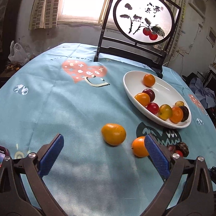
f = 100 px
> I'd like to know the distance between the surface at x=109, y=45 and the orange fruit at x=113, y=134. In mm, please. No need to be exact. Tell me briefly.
Best guess: 1050 mm.
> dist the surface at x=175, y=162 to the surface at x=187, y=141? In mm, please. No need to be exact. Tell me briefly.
Around 240 mm.
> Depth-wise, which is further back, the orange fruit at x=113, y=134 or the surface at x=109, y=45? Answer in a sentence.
It would be the surface at x=109, y=45.
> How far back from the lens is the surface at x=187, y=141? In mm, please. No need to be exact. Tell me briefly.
Looks like 214 mm.
